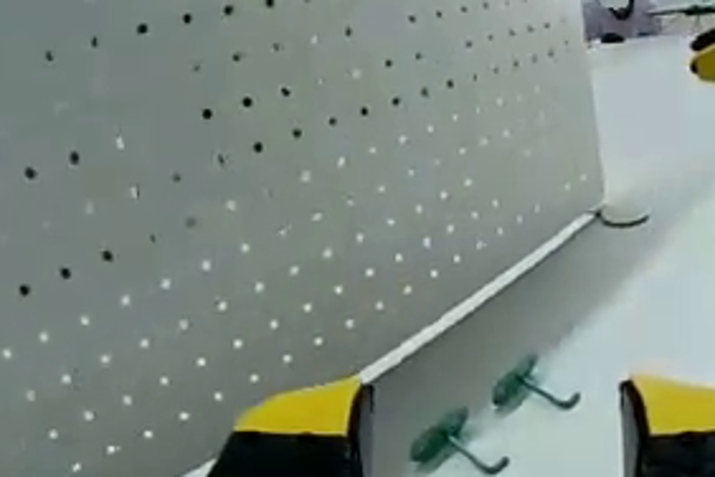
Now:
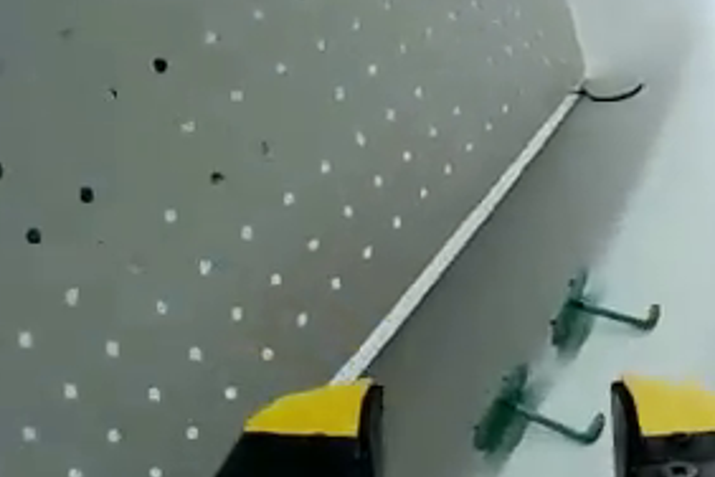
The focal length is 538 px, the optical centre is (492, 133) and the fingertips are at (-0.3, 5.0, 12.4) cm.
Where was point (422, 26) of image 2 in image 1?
[457, 146]
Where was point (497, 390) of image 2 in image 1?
[438, 420]
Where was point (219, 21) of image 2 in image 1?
[301, 121]
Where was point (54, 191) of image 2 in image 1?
[135, 228]
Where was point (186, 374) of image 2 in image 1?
[191, 373]
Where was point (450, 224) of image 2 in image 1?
[447, 303]
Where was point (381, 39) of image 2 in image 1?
[422, 151]
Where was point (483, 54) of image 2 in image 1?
[506, 175]
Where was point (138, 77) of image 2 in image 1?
[233, 154]
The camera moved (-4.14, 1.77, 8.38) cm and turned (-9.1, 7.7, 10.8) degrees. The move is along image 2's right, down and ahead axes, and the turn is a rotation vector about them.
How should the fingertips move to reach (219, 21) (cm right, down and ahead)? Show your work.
Same point in image 1: (301, 121)
Lens distortion: too large to triangulate
Estimated depth ~ 19.3 cm
Right of the camera ~ -11.0 cm
Down from the camera ~ -4.5 cm
From the fingertips = (right, down, depth) - fingertips = (-11.0, -4.5, 19.3) - (-0.3, 5.0, 12.4) = (-10.7, -9.5, 6.9) cm
Between the fingers? no
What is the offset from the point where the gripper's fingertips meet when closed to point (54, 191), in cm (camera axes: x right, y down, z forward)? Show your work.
Same point in image 1: (135, 228)
Lens distortion: too large to triangulate
Estimated depth ~ 13.6 cm
Right of the camera ~ -14.8 cm
Down from the camera ~ 2.0 cm
From the fingertips = (right, down, depth) - fingertips = (-14.8, 2.0, 13.6) - (-0.3, 5.0, 12.4) = (-14.5, -3.0, 1.2) cm
Between the fingers? no
